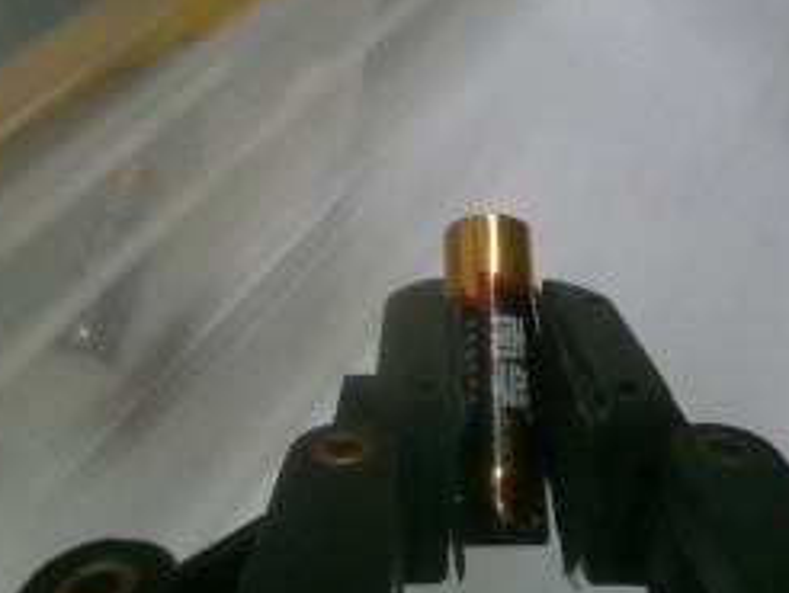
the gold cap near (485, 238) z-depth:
0.098m.
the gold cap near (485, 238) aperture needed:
0.011m.
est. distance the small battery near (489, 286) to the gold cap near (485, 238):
0.008m.
